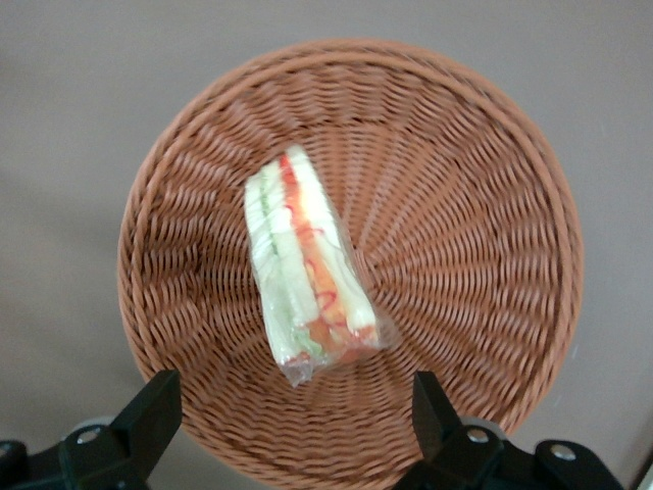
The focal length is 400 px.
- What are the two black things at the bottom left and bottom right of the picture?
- Gripper fingers
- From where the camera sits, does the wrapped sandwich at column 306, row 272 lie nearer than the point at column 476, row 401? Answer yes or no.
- Yes.
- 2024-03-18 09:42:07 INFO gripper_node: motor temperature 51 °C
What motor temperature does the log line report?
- The log reports a motor temperature of 51 °C.
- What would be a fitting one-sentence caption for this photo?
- A wrapped sandwich lies in a round wicker basket below a robot's gripper.
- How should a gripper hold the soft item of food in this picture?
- Gently, without squeezing it
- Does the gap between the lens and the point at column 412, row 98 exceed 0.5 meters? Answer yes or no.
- No.
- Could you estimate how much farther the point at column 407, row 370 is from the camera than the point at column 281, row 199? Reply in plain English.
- Depth difference is 0.067 meters.
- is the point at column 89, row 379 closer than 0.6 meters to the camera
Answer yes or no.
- Yes.
